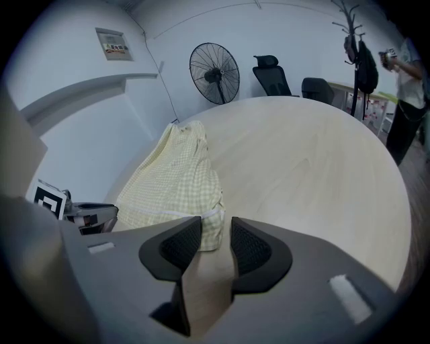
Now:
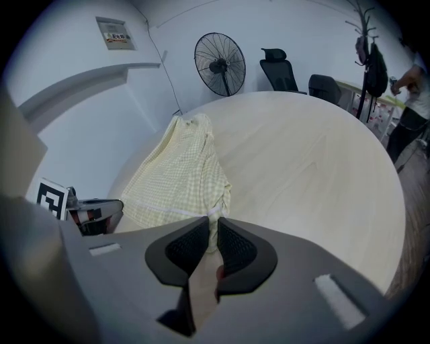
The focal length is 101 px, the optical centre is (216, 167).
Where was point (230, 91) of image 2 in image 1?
[225, 99]
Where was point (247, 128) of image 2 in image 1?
[239, 131]
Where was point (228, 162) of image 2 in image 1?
[220, 164]
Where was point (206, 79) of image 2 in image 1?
[201, 88]
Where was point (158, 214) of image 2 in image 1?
[148, 216]
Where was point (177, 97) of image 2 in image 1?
[174, 107]
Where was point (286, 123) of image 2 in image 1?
[277, 124]
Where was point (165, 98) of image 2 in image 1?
[162, 107]
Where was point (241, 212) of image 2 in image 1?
[232, 211]
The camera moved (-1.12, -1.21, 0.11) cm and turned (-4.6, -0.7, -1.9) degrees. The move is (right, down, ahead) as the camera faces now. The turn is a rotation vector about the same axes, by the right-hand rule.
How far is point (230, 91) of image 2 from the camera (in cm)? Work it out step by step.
Match in image 1: (225, 99)
Lens distortion: too large to triangulate
Depth ~ 109.8 cm
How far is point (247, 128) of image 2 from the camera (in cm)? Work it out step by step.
Match in image 1: (239, 131)
Lens distortion: small
Corrected for the turn = (239, 131) rotated by (4.6, 0.7, 1.9) degrees = (242, 122)
Disparity in y = 122 - 128 = -6 px, too small to triangulate
Depth ~ 24.1 cm
